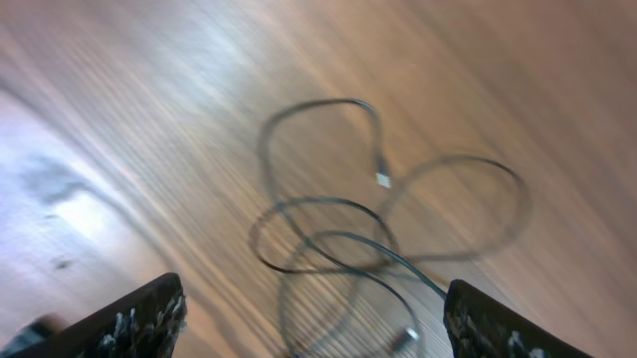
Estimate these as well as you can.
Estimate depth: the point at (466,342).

Along the camera's viewing axis, the point at (466,342) is 0.084 m out.

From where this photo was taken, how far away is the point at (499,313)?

The z-distance from the camera to the point at (499,313) is 0.071 m.

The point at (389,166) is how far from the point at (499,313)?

Taking depth into account, the point at (499,313) and the point at (389,166) are 0.288 m apart.

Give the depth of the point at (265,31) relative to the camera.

Measured from the camera, the point at (265,31) is 0.326 m away.

